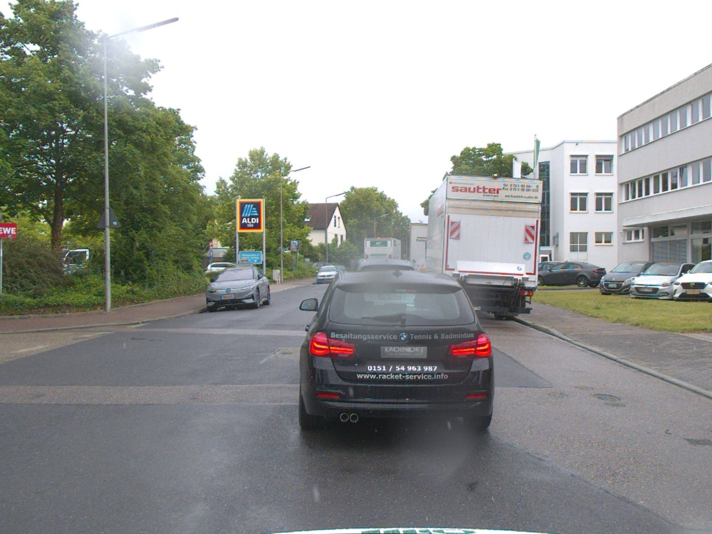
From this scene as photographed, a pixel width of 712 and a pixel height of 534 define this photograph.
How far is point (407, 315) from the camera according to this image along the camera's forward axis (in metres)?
6.28

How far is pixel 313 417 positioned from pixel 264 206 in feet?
167

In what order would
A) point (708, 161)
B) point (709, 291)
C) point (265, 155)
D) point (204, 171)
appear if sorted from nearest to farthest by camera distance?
point (709, 291), point (204, 171), point (708, 161), point (265, 155)

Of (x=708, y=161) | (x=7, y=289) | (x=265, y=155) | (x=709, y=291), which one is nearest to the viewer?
(x=7, y=289)

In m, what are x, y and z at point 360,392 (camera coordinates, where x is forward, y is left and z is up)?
(5.76, -0.04, -0.95)

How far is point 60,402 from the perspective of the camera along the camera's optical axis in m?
8.16

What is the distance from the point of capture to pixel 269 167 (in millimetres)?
67971

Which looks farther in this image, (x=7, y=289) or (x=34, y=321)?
(x=7, y=289)

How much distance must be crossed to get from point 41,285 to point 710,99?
38000 millimetres

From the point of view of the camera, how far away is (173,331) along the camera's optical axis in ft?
55.7

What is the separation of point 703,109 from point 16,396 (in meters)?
46.0

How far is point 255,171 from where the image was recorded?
66609mm

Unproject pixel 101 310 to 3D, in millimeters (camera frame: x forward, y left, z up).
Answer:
(23097, 8078, -1329)

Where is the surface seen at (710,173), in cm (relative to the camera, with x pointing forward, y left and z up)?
(4210, -2111, 531)

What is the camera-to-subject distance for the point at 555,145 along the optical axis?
2882 inches

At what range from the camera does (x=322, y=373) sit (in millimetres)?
5831

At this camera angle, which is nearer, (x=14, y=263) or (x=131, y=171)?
(x=14, y=263)

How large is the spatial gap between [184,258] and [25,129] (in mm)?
11523

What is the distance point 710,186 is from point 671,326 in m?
30.1

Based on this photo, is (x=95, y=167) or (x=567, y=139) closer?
(x=95, y=167)

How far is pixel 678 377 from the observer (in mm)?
10324

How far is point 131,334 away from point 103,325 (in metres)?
3.61

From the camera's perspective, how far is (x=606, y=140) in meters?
70.4
